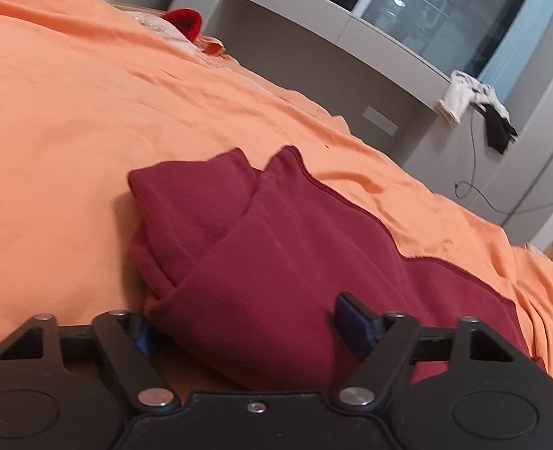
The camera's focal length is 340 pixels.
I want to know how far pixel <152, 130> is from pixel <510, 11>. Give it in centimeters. 305.0
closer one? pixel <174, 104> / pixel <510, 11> pixel <174, 104>
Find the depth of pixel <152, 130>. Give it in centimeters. 26.2
